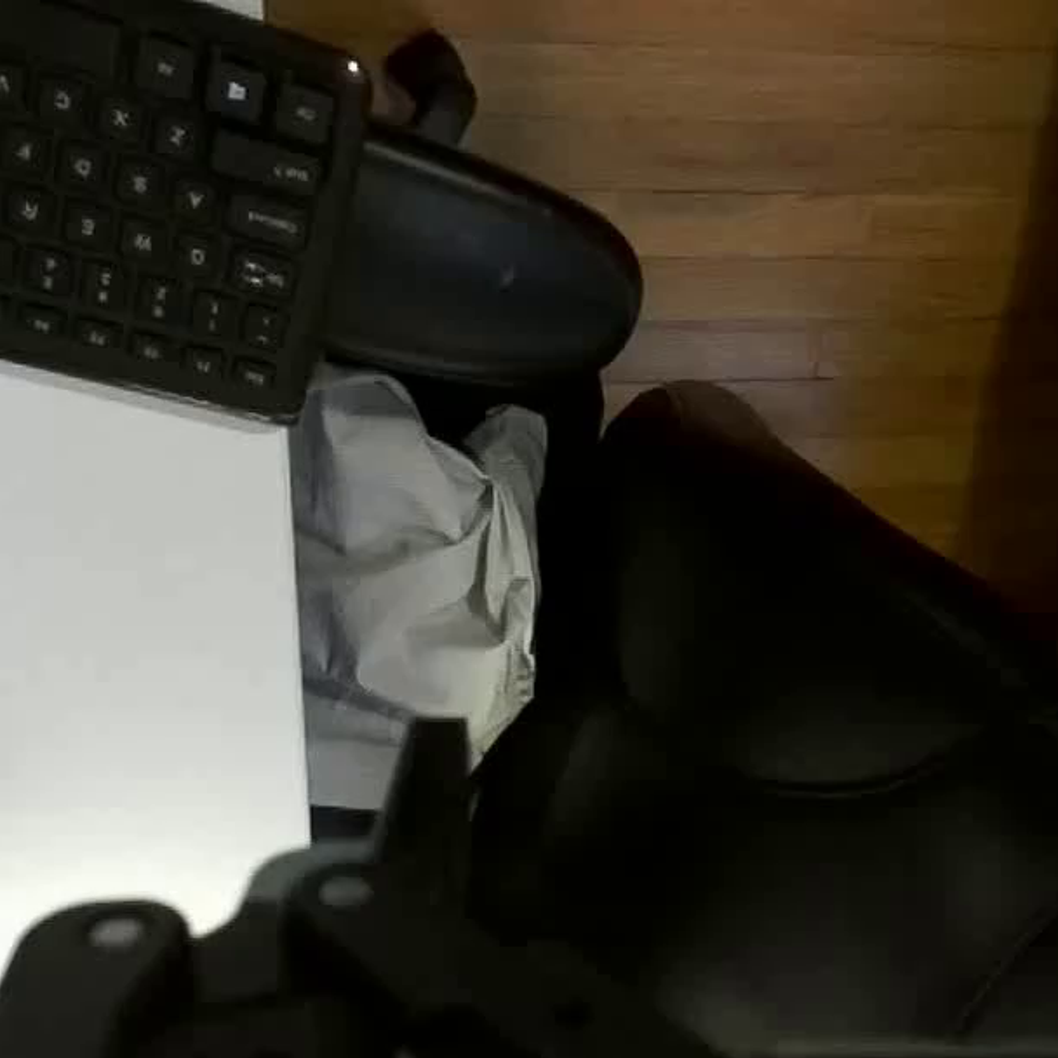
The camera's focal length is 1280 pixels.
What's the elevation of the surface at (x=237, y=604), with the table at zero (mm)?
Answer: Its height is 0 millimeters.
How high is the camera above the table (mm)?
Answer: It's 504 millimeters up.
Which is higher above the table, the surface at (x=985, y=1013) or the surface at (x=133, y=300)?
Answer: The surface at (x=985, y=1013) is higher.
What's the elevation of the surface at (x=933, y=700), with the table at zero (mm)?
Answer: It's 74 millimeters up.
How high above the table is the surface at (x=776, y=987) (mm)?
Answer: It's 73 millimeters up.
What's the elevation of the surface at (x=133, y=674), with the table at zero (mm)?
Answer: Its height is 0 millimeters.
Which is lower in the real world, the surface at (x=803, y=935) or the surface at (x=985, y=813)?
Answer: It's the surface at (x=803, y=935).
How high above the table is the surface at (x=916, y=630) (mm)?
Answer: It's 48 millimeters up.
